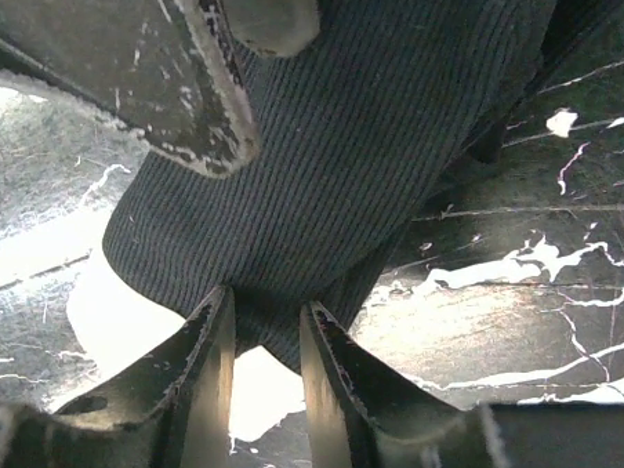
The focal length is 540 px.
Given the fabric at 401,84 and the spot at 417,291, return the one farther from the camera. Looks like the spot at 417,291.
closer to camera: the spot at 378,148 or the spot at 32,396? The spot at 378,148 is nearer the lens.
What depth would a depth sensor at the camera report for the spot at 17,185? Close to 18.7 centimetres.
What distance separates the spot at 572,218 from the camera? 14.5 centimetres, roughly.
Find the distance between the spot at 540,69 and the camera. I'd estimate 13.0 centimetres.
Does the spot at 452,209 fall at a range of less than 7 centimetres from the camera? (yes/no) No
